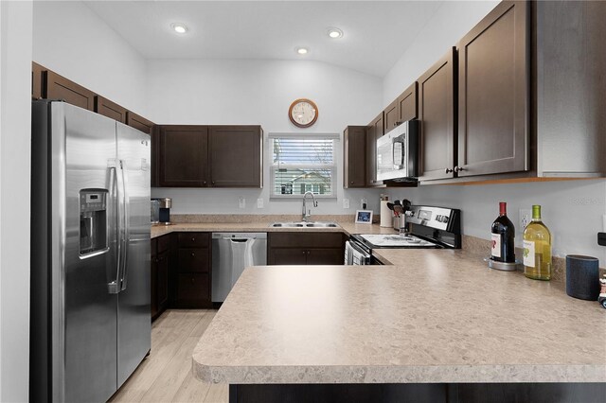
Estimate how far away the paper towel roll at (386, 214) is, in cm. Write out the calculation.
Edges: (386, 200), (386, 227)
True size ~ 30.7 cm
Apparent size = 227 - 200 = 27 px
Focal length ~ 320 px
Distance from the camera = focal length * true size / apparent size = 320 * 30.7 / 27 = 363.9 cm
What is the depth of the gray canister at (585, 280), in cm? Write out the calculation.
Edges: (583, 255), (583, 300)
True size ~ 15.2 cm
Apparent size = 300 - 255 = 45 px
Distance from the camera = focal length * true size / apparent size = 320 * 15.2 / 45 = 108.1 cm
